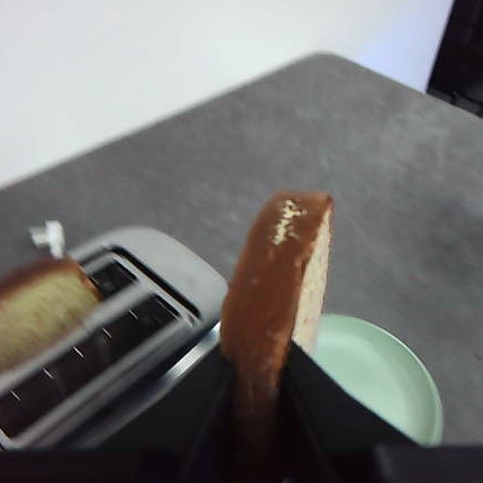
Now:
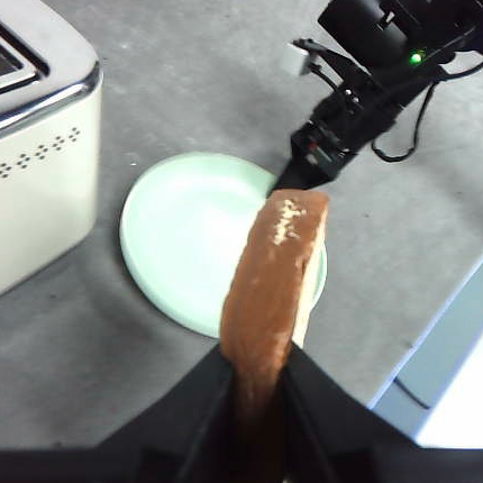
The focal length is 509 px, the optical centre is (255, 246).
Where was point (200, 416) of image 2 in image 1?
on the gripper
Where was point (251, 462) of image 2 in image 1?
moved
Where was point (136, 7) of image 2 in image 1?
[238, 177]
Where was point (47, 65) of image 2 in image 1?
[196, 308]
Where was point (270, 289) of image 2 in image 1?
moved
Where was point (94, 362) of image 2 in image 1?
out of view
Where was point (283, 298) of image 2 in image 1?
moved
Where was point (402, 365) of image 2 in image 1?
out of view
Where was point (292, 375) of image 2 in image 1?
on the gripper
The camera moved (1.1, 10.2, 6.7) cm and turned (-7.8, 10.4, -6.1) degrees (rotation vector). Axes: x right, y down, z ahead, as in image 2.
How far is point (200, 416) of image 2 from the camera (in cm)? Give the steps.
Same point in image 1: it moves with the camera, so can't triangulate
Estimated depth ≈ 8.9 cm
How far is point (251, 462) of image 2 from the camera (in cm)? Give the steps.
Same point in image 1: it moved, so can't triangulate
Estimated depth ≈ 10.6 cm
